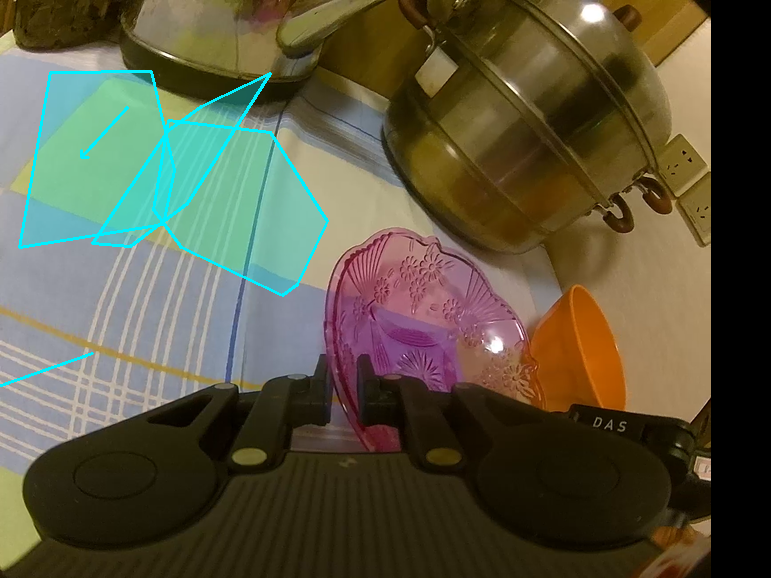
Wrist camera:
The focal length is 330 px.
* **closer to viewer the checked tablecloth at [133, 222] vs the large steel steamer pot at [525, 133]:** The checked tablecloth.
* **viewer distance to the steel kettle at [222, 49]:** 21 cm.
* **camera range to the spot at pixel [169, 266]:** 17 cm.
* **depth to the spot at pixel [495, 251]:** 33 cm.
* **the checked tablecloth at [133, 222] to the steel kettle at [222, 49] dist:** 16 cm.
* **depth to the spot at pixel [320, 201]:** 25 cm.
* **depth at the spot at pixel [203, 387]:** 15 cm.
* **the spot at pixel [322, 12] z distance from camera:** 18 cm.
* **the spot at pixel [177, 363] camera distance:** 15 cm.
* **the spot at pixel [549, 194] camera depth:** 25 cm.
